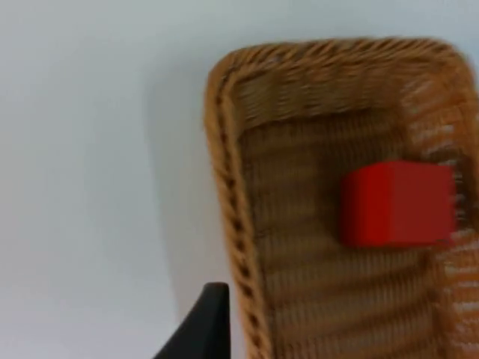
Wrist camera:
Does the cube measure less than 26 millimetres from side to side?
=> no
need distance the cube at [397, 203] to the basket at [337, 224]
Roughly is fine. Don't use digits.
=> fifty-four millimetres
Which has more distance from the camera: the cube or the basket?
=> the basket
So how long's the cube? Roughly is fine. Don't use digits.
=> seventy millimetres
